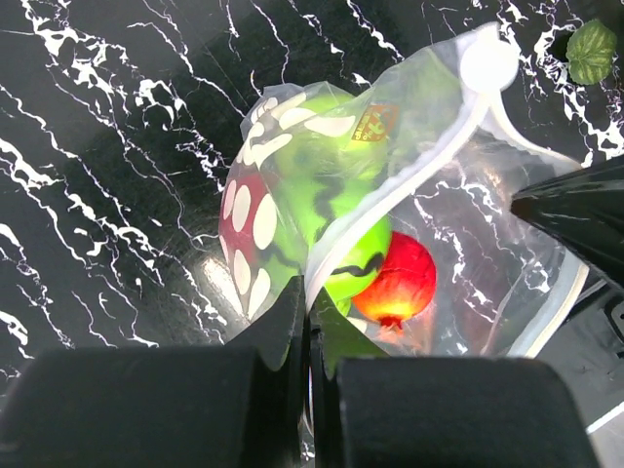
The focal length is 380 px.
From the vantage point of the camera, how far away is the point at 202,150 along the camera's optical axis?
342 mm

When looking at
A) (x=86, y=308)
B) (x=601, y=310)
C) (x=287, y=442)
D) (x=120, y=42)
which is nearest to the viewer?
(x=287, y=442)

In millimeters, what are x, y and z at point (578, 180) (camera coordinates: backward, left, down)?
(-167, -118, -25)

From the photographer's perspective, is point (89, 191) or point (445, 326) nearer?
point (89, 191)

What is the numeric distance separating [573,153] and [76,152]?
0.466 m

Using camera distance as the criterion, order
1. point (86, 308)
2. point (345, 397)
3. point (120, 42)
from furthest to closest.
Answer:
point (86, 308) > point (120, 42) > point (345, 397)

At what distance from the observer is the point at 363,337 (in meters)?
0.089

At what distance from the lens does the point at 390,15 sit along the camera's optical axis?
0.336 meters

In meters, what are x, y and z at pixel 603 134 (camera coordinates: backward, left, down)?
(-0.368, -0.283, -0.101)

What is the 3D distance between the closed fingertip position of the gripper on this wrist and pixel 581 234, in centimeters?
13.1

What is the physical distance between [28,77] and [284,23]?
224 millimetres

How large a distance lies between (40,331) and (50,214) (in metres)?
0.113

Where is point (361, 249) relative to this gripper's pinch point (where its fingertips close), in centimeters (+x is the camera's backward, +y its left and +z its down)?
(-5.1, -2.7, -1.3)

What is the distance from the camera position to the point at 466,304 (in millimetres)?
385

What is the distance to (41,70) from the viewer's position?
321 mm

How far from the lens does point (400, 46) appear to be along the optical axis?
341 mm

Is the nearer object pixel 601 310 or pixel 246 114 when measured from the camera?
pixel 246 114

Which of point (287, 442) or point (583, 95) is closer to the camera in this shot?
point (287, 442)

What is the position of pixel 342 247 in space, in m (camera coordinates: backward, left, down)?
(-0.118, -0.009, 0.003)

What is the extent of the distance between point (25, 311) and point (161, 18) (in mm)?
294

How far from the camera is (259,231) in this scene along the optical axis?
0.212m

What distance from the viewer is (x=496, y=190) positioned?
36.3 centimetres

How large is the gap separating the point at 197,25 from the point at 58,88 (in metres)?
0.131

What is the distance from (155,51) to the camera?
0.326m

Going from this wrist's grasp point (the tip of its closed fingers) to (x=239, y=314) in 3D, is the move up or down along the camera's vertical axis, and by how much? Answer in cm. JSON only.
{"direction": "down", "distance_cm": 5.5}

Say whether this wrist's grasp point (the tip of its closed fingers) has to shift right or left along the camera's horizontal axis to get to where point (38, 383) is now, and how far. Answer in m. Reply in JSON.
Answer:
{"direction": "left", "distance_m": 0.021}

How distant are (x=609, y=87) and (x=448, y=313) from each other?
267 millimetres
